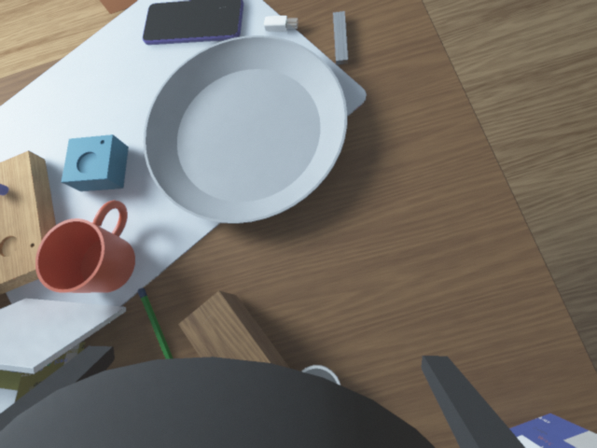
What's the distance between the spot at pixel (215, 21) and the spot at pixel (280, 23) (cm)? 9.9 cm
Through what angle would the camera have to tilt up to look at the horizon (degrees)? 73 degrees
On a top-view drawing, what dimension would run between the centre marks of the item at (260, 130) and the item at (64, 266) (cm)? 24.0 cm
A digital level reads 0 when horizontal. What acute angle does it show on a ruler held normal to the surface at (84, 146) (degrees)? 90 degrees
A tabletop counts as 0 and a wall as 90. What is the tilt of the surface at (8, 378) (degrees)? 0 degrees
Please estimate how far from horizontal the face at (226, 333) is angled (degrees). 0 degrees
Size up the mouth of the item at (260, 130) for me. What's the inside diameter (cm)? 25.3 cm
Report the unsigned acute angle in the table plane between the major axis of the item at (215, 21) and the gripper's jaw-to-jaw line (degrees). 2 degrees
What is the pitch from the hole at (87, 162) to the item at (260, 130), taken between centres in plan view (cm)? 20.2 cm
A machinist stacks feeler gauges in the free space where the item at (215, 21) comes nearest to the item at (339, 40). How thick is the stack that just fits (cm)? 13.2 cm
